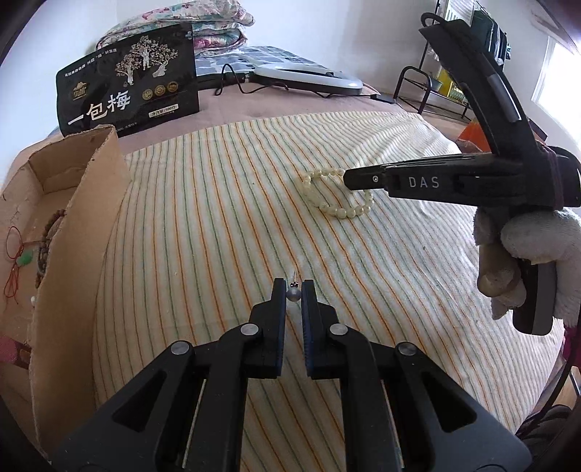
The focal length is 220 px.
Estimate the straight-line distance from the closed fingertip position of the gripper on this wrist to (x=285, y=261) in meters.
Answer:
0.023

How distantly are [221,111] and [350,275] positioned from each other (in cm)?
29.8

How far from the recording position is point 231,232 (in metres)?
0.159

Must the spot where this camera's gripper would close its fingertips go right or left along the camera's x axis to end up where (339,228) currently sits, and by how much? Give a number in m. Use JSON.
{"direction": "right", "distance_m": 0.038}

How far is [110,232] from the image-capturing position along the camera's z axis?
0.463ft

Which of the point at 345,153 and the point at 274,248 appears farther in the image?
the point at 345,153

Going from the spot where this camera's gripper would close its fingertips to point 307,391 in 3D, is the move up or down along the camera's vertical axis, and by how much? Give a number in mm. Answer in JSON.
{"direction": "down", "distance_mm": 55}

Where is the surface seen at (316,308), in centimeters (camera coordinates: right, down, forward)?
(1.1, 3.5, 9.5)

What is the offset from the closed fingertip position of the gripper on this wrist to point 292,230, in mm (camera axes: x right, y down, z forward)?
(1, -34, 35)

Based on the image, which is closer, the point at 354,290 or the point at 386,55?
the point at 354,290

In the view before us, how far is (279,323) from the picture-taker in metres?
0.085

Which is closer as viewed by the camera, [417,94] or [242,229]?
[242,229]

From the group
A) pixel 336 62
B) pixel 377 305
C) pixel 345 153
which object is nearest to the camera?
pixel 377 305

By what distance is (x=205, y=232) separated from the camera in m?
0.155

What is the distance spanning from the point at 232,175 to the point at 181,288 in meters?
0.113

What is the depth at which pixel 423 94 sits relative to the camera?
172.5 cm

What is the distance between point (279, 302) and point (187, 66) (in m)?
0.335

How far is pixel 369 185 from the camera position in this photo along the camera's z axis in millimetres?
167

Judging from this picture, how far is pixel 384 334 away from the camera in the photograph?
124 millimetres

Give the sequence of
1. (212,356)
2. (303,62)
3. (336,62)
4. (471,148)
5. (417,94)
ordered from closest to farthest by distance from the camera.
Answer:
(212,356) → (303,62) → (471,148) → (336,62) → (417,94)

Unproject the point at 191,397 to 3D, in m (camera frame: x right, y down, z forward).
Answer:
(-0.033, 0.056, 0.053)

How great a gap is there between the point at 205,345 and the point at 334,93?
444mm

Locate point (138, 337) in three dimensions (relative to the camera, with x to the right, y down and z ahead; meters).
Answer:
(-0.093, 0.066, 0.101)

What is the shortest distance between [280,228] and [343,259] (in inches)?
2.00

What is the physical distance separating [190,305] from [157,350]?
37 millimetres

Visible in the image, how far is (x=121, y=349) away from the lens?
0.306ft

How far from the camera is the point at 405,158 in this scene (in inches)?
10.18
